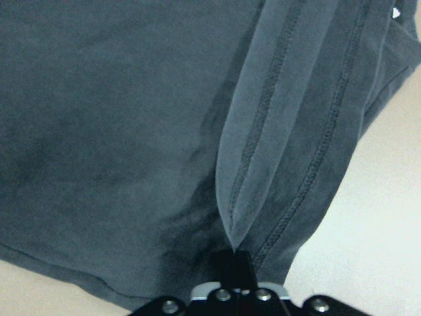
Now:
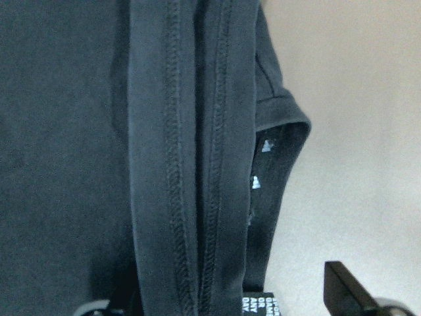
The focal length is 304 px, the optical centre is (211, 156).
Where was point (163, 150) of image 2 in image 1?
out of view
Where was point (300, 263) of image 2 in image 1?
out of view
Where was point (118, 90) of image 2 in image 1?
out of view
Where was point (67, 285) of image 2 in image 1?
out of view
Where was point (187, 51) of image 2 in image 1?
out of view
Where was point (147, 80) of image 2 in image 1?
out of view
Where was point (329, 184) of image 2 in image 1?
out of view
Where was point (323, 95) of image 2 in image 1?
out of view
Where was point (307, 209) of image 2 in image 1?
out of view
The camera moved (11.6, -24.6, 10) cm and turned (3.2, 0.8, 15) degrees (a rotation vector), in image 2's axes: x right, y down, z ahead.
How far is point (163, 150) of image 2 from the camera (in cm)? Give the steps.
Same point in image 1: out of view, so can't triangulate
Depth by eye ~ 12.3 cm
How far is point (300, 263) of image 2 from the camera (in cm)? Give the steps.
Same point in image 1: out of view, so can't triangulate
Depth by eye ~ 17.4 cm
